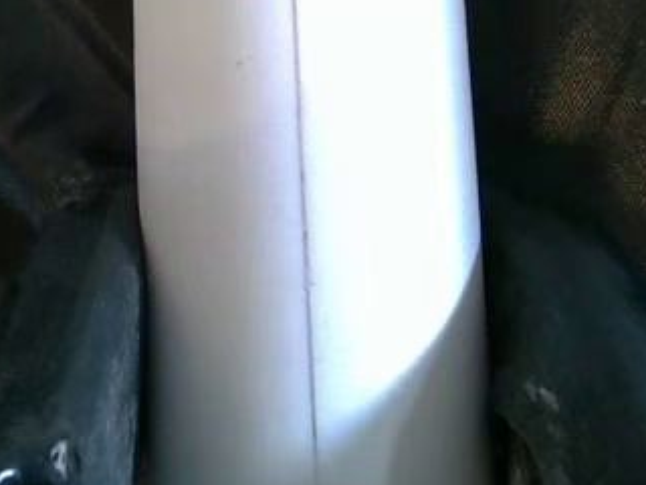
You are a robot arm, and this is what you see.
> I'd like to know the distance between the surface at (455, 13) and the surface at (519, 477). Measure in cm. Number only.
4.3
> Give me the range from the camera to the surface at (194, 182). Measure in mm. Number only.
74
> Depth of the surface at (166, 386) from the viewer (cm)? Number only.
7.8
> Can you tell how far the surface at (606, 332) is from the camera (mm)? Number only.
68
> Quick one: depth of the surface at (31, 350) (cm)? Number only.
6.5
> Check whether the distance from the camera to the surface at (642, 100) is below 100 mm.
yes
